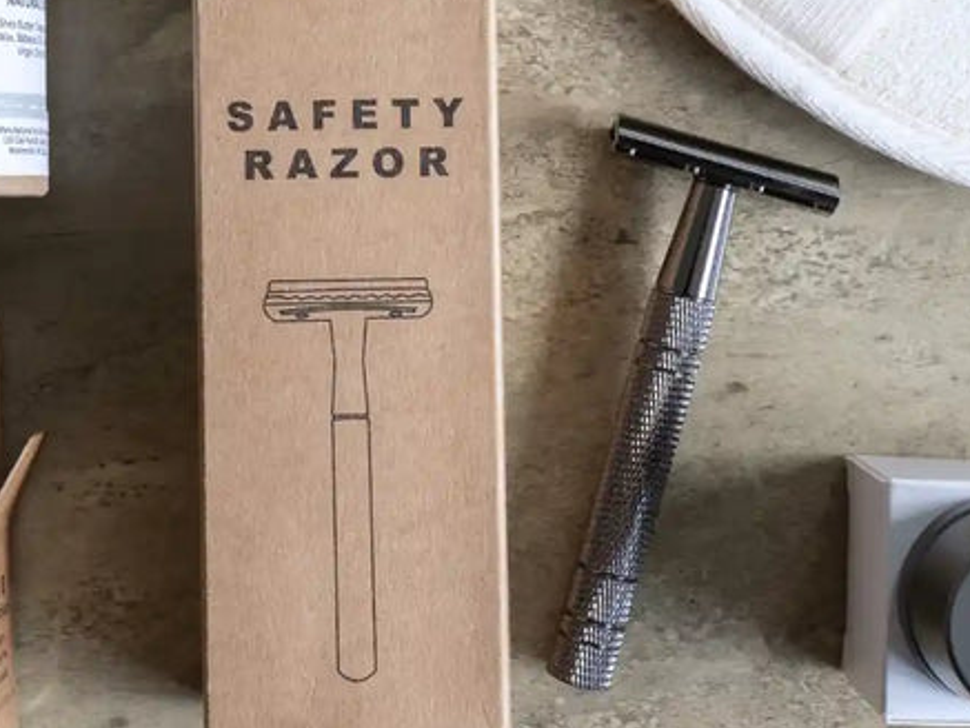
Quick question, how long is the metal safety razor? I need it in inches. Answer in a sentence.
In real life, the metal safety razor is about 4.0 in long.
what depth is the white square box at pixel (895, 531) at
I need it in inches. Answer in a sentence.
The white square box at pixel (895, 531) sits 12.9 in from the camera.
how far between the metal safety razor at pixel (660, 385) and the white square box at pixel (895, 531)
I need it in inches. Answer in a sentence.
A string stretched from the metal safety razor at pixel (660, 385) to the white square box at pixel (895, 531) would measure 1.9 in.
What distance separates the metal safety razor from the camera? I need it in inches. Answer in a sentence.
Measured from the camera, the metal safety razor is 13.1 in away.
